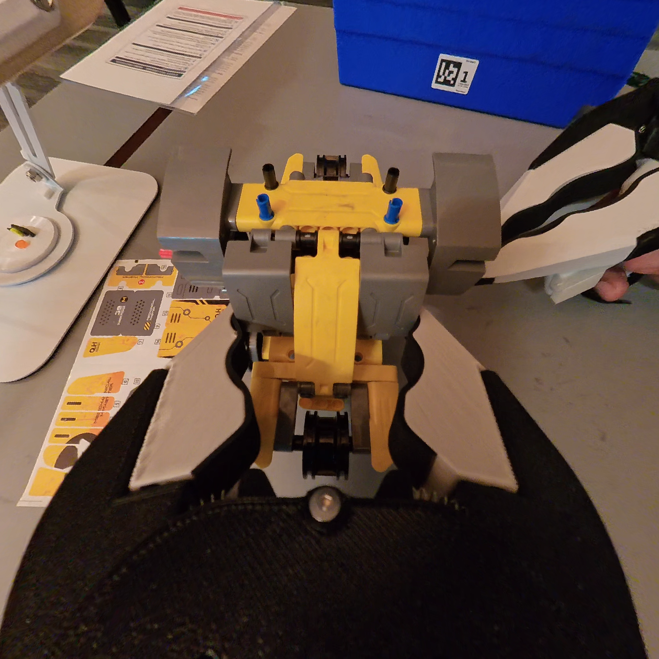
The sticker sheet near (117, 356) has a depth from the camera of 216 millimeters.
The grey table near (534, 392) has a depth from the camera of 197 millimeters.
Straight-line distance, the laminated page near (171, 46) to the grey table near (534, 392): 613 millimeters.
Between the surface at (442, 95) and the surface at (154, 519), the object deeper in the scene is the surface at (442, 95).
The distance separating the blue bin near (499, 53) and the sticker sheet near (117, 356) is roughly 439 millimeters.
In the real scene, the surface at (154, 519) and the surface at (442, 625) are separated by 52 millimeters, point to point.
